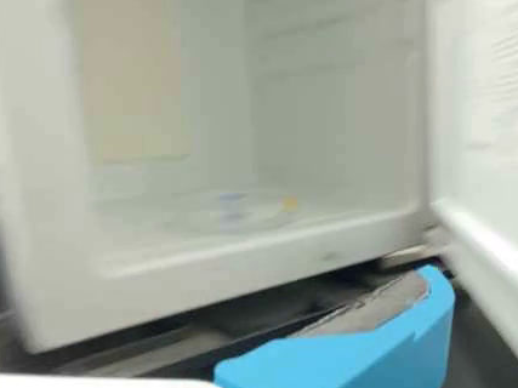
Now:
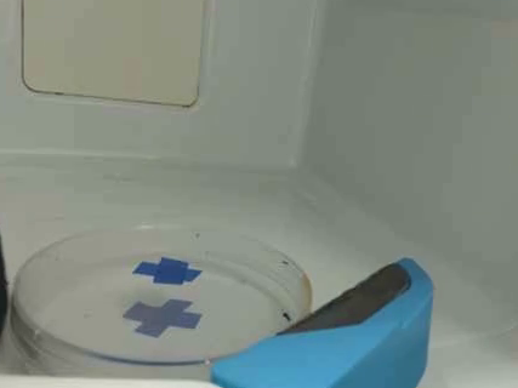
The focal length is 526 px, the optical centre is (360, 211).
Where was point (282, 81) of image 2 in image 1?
[237, 132]
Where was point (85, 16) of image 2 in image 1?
[118, 115]
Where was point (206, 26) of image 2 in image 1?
[187, 107]
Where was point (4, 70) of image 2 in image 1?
[77, 154]
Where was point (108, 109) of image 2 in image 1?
[138, 167]
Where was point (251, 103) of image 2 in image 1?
[222, 148]
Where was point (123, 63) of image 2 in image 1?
[143, 138]
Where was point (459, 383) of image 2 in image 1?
[365, 216]
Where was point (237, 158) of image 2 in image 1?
[219, 184]
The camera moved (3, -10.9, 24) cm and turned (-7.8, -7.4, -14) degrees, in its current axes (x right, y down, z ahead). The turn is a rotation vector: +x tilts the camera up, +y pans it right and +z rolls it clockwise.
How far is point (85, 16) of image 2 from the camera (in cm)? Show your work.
Match in image 1: (118, 115)
Lens distortion: small
Corrected for the turn = (118, 115) rotated by (7.8, 7.4, 14) degrees = (226, -3)
Shift in x = 226 - 85 = 141 px
Pixels from centre = 226 - 360 = -134 px
Depth = (focal length * move right - pixels from centre * move ahead) / shift = (526 * 3 - (-134) * 24) / 141 = (1578 - (-3216)) / 141 = 4794 / 141 = 34.0 cm
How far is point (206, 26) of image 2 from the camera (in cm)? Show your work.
Match in image 1: (187, 107)
Lens distortion: small
Corrected for the turn = (187, 107) rotated by (7.8, 7.4, 14) degrees = (292, 3)
Shift in x = 292 - 206 = 86 px
Pixels from centre = 292 - 360 = -68 px
Depth = (focal length * move right - pixels from centre * move ahead) / shift = (526 * 3 - (-68) * 24) / 86 = (1578 - (-1632)) / 86 = 3210 / 86 = 37.3 cm
